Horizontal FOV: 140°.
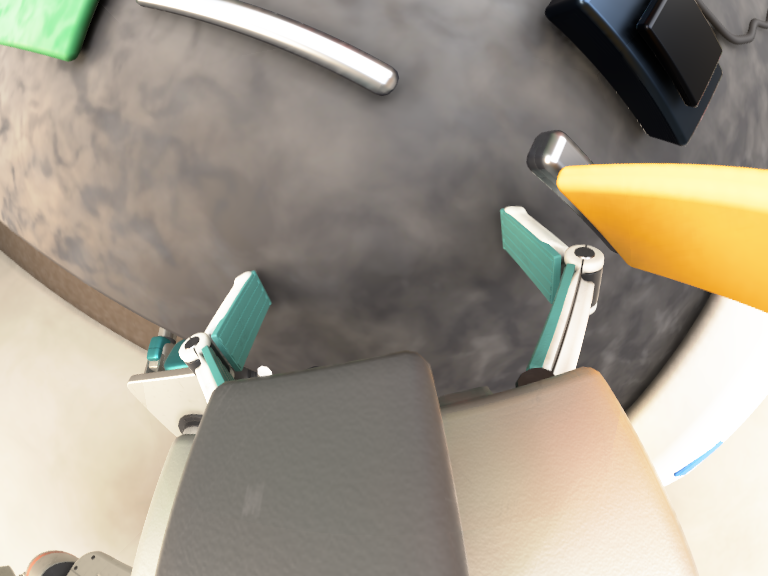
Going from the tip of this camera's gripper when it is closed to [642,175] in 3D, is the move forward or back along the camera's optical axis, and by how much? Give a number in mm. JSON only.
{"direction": "back", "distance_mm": 117}

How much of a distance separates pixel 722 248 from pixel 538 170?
67 millimetres

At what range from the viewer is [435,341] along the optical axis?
0.692 feet

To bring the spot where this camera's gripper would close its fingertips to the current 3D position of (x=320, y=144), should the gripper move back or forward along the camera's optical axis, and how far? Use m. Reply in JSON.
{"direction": "back", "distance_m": 0.032}

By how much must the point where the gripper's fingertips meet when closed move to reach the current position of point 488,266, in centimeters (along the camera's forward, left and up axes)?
(0.9, -6.5, -0.4)

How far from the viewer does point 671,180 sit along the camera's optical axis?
47 millimetres

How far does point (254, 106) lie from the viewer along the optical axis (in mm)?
126

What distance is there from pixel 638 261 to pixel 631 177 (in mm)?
52

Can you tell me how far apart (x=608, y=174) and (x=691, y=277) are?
0.051m

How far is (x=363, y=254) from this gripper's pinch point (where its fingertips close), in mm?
8

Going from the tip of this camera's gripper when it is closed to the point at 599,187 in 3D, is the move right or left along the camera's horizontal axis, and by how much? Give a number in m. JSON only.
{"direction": "right", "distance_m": 0.063}

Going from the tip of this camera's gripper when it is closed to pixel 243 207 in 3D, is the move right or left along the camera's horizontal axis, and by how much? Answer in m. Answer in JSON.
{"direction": "left", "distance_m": 0.072}

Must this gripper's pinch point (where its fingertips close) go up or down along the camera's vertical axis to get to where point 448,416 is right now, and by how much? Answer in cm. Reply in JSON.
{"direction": "down", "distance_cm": 3.9}

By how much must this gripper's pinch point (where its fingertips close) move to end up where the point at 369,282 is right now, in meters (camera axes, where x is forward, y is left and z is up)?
(0.011, 0.005, -0.013)

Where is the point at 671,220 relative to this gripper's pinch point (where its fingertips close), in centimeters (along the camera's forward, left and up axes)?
(-11.6, -7.7, 0.1)

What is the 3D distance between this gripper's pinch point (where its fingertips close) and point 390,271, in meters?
0.013

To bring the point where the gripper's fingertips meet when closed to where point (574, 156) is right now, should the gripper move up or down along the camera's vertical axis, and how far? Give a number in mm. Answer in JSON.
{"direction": "up", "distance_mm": 29}

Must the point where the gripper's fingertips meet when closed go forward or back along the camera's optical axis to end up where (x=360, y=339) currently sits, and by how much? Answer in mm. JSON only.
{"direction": "forward", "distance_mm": 35}

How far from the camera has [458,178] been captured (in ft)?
0.497

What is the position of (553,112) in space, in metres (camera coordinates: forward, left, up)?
(0.131, -0.089, 0.092)
